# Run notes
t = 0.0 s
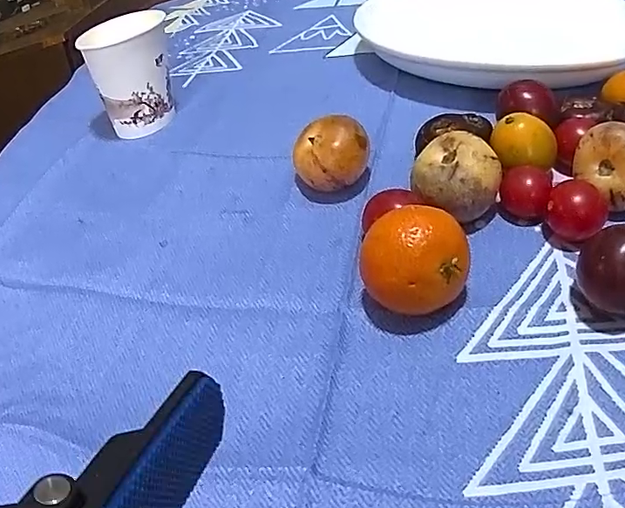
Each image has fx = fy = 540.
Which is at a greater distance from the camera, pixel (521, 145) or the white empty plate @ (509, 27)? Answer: white empty plate @ (509, 27)
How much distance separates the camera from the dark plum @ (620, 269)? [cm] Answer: 18.5
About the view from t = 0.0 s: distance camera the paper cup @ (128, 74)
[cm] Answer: 36.6
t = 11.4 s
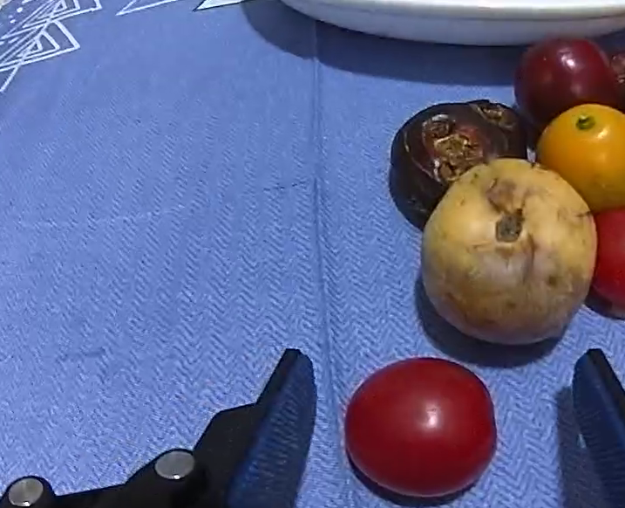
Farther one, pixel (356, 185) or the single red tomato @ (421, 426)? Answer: pixel (356, 185)
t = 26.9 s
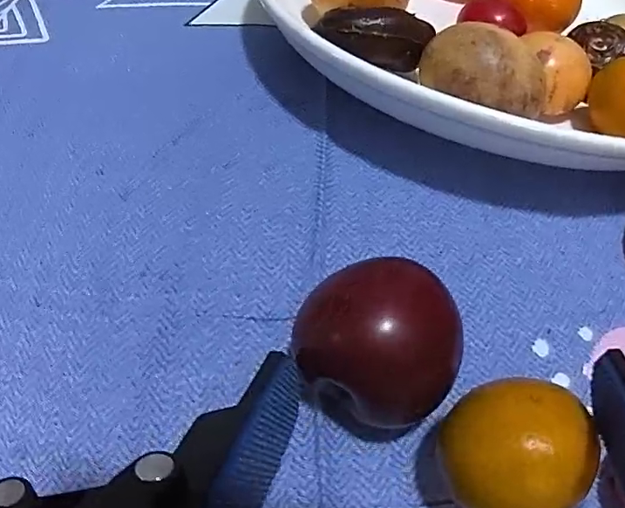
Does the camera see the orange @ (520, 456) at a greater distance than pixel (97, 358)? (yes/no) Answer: no
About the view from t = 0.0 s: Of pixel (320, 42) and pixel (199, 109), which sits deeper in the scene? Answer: pixel (320, 42)
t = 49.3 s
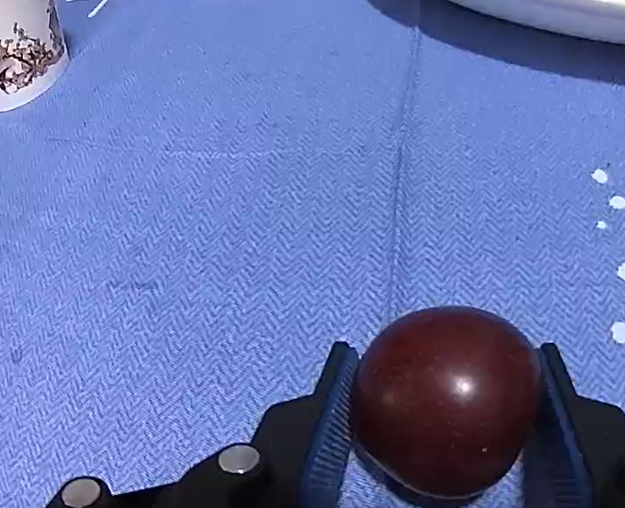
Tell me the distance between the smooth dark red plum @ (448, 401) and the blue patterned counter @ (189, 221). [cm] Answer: 10.6
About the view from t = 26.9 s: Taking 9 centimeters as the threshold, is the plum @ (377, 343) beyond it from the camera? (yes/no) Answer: yes
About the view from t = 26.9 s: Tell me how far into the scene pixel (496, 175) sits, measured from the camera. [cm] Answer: 19.1
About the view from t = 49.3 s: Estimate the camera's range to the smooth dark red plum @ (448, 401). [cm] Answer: 9.1
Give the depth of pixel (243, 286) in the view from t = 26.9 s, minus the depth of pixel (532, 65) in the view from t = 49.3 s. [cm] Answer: -3.8
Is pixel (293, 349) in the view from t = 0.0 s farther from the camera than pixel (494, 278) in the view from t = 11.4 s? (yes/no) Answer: yes
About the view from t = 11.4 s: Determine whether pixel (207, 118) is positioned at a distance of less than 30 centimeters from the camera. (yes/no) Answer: yes
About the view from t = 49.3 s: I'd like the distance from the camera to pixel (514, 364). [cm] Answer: 9.4
